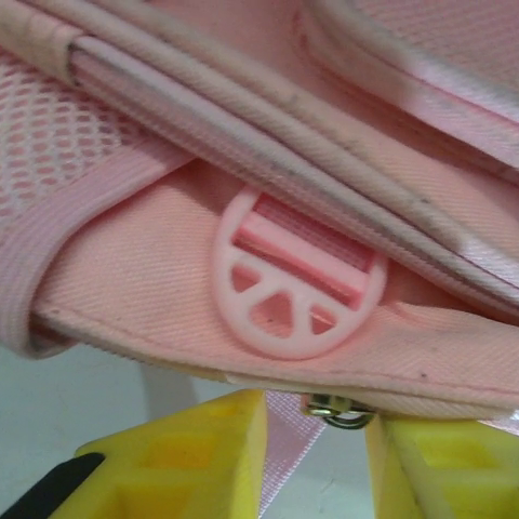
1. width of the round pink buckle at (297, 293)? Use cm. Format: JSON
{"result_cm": 3.0}
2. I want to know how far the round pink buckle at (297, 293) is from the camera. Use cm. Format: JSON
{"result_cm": 7.6}
